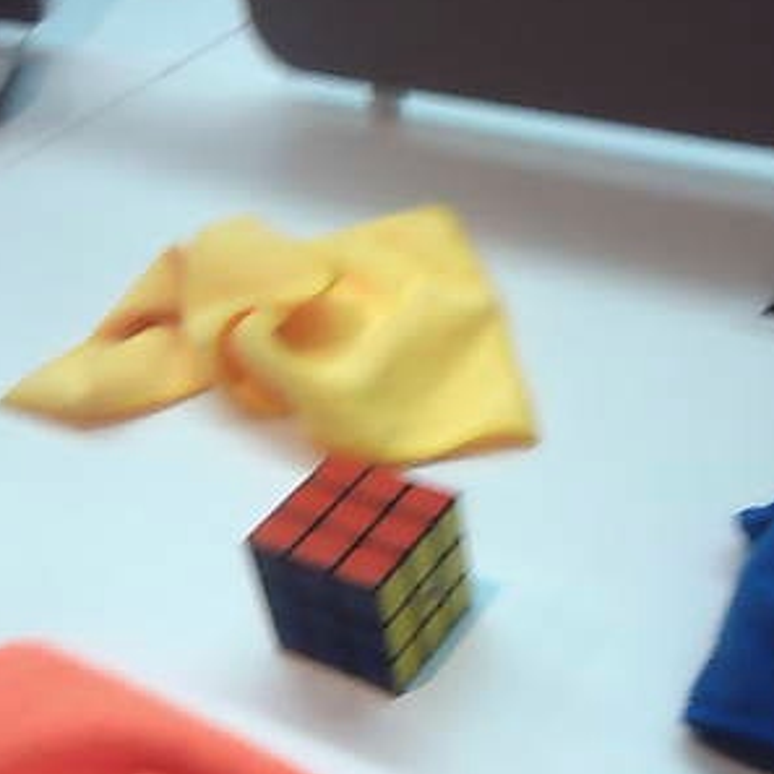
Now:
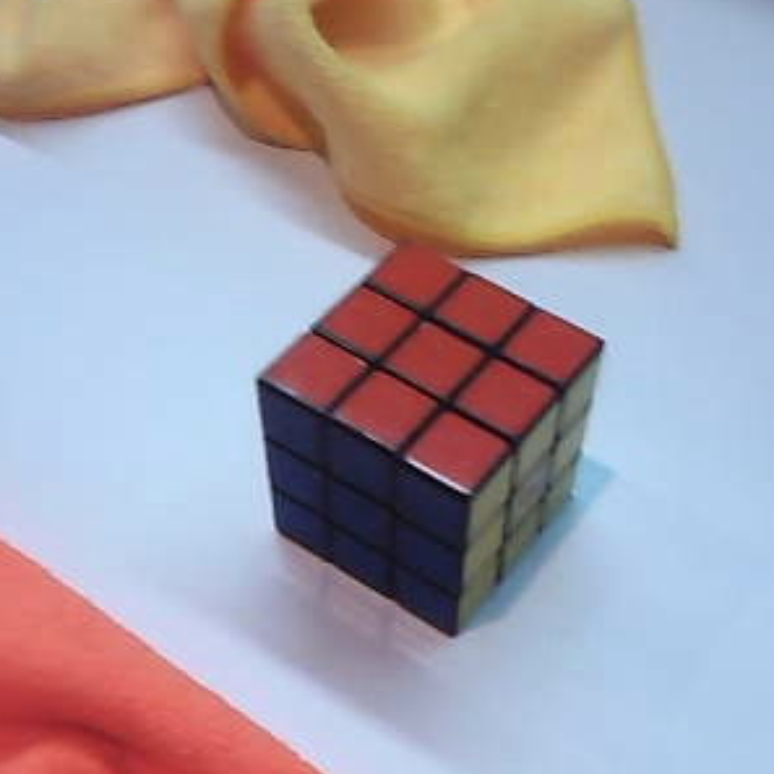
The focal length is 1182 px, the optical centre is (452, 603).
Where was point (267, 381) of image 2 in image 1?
[248, 545]
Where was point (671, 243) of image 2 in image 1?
[537, 441]
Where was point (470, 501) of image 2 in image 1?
[376, 594]
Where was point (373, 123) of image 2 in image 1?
[321, 392]
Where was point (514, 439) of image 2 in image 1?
[402, 556]
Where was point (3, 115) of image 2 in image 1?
[80, 424]
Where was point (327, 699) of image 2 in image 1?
[313, 744]
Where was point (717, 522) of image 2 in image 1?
[570, 608]
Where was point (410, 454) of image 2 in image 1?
[336, 573]
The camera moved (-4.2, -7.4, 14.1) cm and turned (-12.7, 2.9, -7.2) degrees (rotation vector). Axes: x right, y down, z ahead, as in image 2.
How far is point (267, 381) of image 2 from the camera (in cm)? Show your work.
In image 1: (248, 545)
Lens distortion: small
Corrected for the turn = (248, 545) rotated by (12.7, -2.9, 7.2) degrees = (203, 243)
Parallax in y = 243 - 381 = -138 px
Pixels from centre = 243 - 603 = -360 px
Depth = (focal length × move down - pixels from centre × move ahead) / parallax = (1182 × (-7.4) - (-360) × 14.1) / (-138) = (-8746.8 - (-5076)) / (-138) = -3670.8 / (-138) = 26.6 cm
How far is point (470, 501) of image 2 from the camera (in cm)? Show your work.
In image 1: (376, 594)
Lens distortion: small
Corrected for the turn = (376, 594) rotated by (12.7, -2.9, 7.2) degrees = (331, 313)
Parallax in y = 313 - 501 = -188 px
Pixels from centre = 313 - 603 = -290 px
Depth = (focal length × move down - pixels from centre × move ahead) / parallax = (1182 × (-7.4) - (-290) × 14.1) / (-188) = (-8746.8 - (-4089)) / (-188) = -4657.8 / (-188) = 24.8 cm
